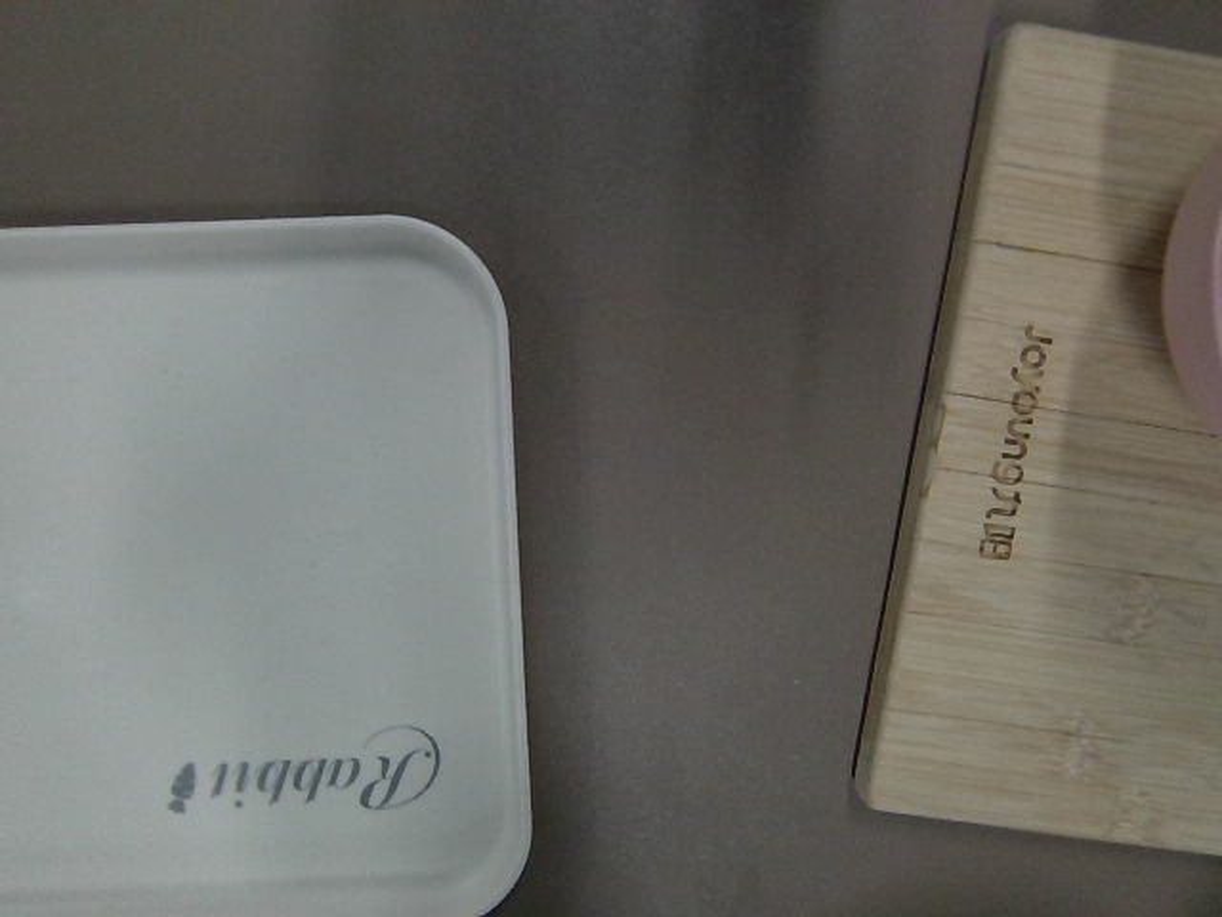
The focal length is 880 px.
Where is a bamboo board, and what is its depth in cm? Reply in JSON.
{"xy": [1070, 440], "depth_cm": 26.0}
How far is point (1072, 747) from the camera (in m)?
0.269
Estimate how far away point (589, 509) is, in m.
0.275
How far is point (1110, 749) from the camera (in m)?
0.270
